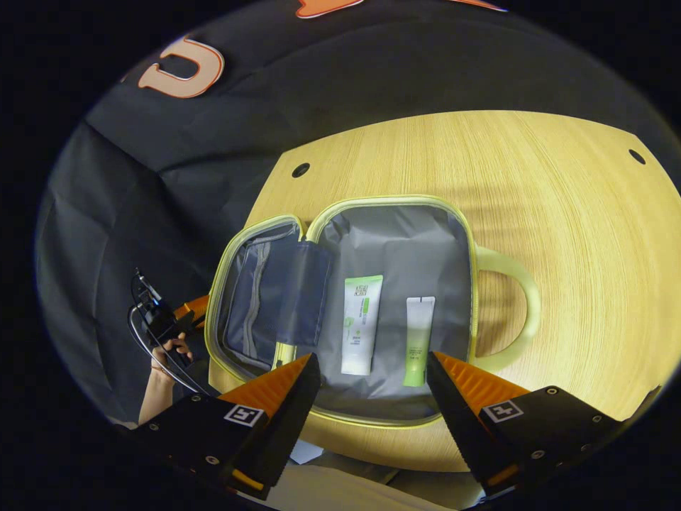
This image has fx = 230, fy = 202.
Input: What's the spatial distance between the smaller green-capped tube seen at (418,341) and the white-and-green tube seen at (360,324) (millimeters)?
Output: ~79 mm
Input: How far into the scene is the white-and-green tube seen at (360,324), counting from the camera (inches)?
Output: ~11.1 in
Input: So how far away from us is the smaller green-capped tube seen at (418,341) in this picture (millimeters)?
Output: ~242 mm
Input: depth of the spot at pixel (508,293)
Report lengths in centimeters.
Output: ~22.9 cm
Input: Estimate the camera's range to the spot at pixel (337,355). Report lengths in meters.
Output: ~0.288 m
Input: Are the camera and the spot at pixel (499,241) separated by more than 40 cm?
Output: no
